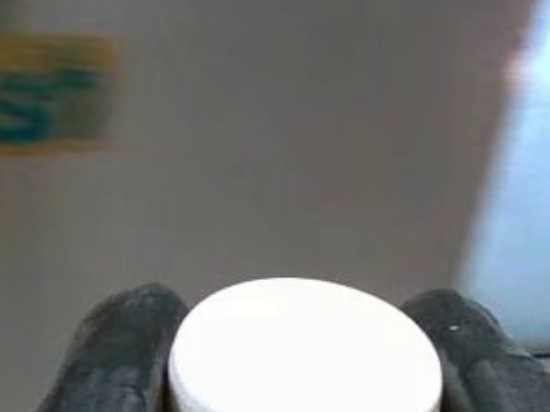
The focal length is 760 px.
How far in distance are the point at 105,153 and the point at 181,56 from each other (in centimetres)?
4.9

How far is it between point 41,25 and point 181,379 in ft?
0.743

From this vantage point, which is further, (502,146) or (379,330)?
(502,146)

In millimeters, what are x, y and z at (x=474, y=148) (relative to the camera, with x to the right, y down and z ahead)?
(109, -31, 424)

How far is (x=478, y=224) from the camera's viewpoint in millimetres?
456

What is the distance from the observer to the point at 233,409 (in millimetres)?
67

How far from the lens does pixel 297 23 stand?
1.074 feet

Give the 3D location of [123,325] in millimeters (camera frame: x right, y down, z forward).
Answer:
(-16, 13, 79)

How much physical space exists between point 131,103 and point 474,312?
0.234 m

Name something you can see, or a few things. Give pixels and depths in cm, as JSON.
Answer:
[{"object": "white cap", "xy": [302, 379], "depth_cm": 7.2}]

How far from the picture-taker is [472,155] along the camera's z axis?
16.78 inches

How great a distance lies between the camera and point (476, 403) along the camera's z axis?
0.070 m

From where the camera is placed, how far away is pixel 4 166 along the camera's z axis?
11.11 inches

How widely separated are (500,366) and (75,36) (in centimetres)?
23.7

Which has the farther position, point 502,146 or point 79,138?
point 502,146

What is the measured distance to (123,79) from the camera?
29.4cm

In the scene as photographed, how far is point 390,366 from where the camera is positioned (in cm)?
7.5
